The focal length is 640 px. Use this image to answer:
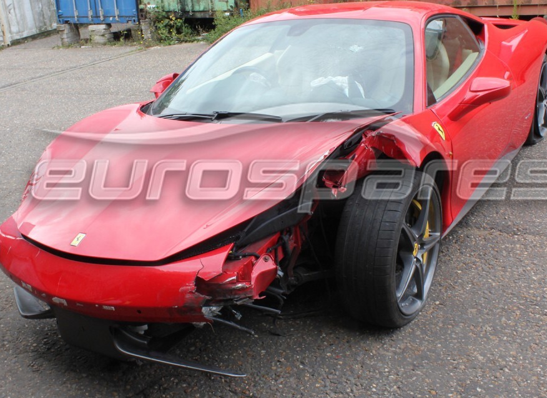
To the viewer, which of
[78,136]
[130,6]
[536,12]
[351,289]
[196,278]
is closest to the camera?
[196,278]

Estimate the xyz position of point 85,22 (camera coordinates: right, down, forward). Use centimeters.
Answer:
(-378, -356, 1285)

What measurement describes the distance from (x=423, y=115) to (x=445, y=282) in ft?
2.84

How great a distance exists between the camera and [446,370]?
8.45ft

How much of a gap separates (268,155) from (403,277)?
0.83 meters

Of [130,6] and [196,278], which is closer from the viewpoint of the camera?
[196,278]

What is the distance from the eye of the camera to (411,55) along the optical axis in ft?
10.7

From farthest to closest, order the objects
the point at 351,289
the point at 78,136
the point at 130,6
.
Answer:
the point at 130,6 → the point at 78,136 → the point at 351,289

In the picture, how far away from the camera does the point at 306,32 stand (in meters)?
3.54

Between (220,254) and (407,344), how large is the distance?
3.30 feet

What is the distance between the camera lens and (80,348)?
2496 millimetres

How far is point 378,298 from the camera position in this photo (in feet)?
8.58

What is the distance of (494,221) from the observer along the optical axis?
388 cm

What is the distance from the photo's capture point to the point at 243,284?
2241 mm

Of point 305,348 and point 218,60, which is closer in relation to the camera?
point 305,348

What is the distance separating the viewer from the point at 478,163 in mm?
3476

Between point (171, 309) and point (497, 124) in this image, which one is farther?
point (497, 124)

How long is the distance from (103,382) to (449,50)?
2562 mm

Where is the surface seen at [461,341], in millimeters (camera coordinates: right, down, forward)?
(813, 614, 2749)

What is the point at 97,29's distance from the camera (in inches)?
502

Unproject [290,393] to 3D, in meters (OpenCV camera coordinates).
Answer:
(0.07, 0.76, 2.52)

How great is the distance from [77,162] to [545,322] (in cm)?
228

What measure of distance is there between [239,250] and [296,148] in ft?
1.83
